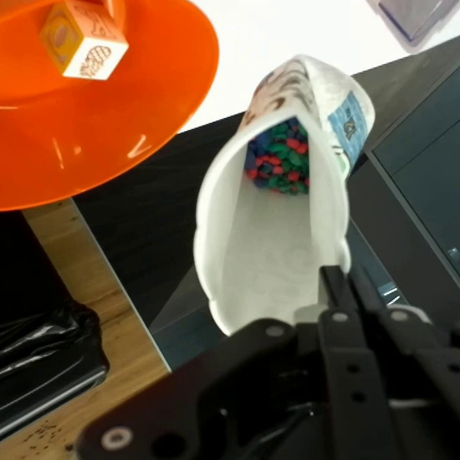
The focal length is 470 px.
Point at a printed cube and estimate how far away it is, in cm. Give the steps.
Position in the image: (96, 57)
Edge pixels: (43, 40), (126, 40)
Apparent span = 126 − 43 = 83 px
Actual span ≈ 4.7 cm
Depth = focal length × actual span / apparent span = 470 × 4.7 / 83 = 26.6 cm
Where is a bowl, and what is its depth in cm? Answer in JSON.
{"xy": [22, 167], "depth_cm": 30.8}
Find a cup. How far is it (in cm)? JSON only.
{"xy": [264, 250], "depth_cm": 20.2}
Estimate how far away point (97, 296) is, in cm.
166.9
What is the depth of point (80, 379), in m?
1.338
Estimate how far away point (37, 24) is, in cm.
27.3
